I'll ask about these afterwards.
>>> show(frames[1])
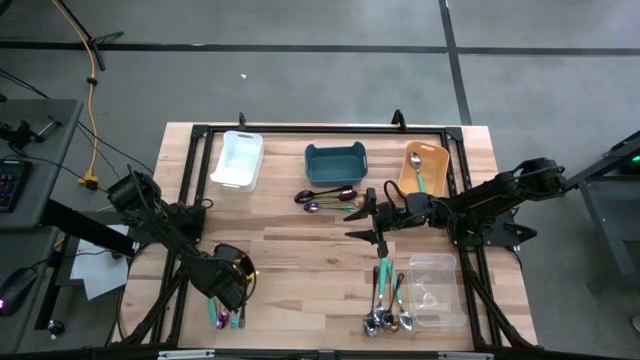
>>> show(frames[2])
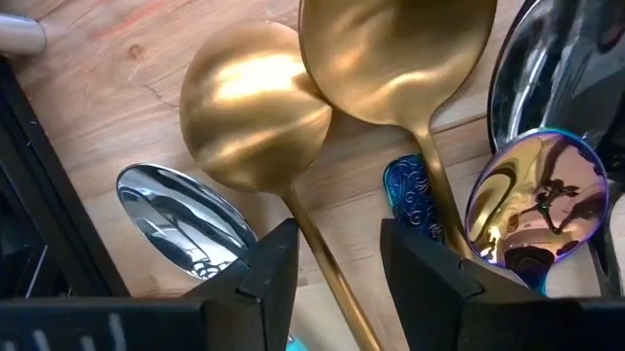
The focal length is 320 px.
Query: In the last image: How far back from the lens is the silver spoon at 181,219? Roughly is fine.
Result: 115 mm
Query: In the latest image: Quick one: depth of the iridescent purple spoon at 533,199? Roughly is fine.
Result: 89 mm
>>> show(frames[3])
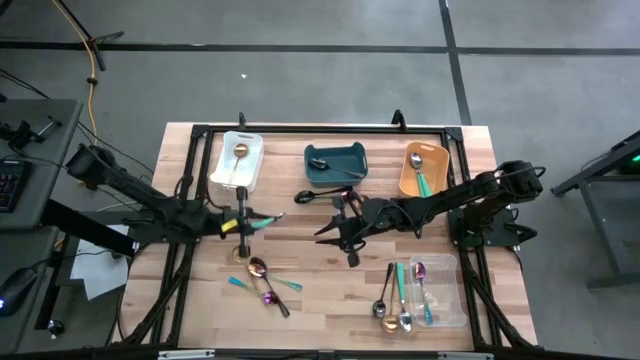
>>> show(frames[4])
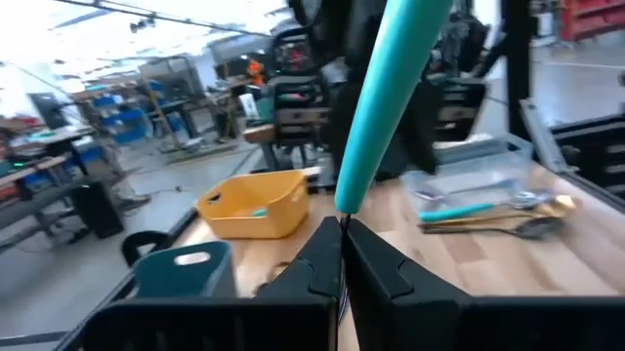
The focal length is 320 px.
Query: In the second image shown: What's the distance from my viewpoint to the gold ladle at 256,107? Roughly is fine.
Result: 89 mm
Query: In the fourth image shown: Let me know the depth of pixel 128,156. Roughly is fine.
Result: 5378 mm
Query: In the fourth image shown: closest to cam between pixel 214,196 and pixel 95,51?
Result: pixel 214,196
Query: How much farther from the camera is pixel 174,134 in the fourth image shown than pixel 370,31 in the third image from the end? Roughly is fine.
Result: 5447 mm
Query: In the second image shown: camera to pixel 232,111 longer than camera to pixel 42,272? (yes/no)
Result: no
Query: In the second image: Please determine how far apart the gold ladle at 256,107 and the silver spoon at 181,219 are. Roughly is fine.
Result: 54 mm
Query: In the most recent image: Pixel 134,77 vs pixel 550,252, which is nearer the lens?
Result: pixel 550,252
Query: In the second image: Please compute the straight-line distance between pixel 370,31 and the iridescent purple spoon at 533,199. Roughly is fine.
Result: 66 mm
